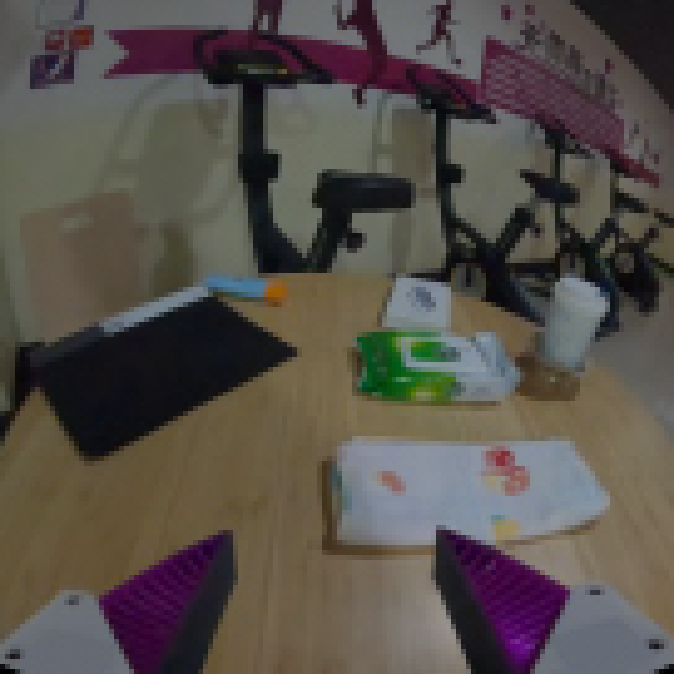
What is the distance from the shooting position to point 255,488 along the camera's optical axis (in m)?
0.389

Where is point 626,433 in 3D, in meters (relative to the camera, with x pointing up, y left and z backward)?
(-0.132, -0.427, -0.521)

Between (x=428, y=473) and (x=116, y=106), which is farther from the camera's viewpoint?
(x=116, y=106)

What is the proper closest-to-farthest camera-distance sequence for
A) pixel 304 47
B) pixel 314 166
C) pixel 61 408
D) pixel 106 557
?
pixel 106 557, pixel 61 408, pixel 304 47, pixel 314 166

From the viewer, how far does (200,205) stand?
1.971 meters

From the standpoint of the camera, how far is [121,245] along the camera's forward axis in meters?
1.257

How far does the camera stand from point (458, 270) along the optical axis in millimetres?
2265

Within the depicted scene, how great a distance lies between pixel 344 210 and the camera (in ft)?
3.676

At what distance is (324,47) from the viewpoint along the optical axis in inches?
72.82

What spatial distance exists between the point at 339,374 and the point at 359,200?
67.4 cm

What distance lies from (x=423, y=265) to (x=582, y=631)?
3.018 m

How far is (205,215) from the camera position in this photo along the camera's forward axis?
79.24 inches

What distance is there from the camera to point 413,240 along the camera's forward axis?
2816 mm

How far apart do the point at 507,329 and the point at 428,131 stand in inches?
83.33

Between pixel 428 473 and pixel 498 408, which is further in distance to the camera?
pixel 498 408

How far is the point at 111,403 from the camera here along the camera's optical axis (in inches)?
17.80

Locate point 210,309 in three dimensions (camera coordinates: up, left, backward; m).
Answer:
(0.045, 0.198, -0.664)

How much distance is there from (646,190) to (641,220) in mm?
688

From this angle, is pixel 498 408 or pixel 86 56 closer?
pixel 498 408

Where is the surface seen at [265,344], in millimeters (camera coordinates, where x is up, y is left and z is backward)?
(-9, 101, -607)

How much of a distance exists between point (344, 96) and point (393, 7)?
2.189 ft

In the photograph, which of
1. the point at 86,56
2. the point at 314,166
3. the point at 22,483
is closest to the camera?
the point at 22,483

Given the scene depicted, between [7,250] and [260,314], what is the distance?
163.1 centimetres
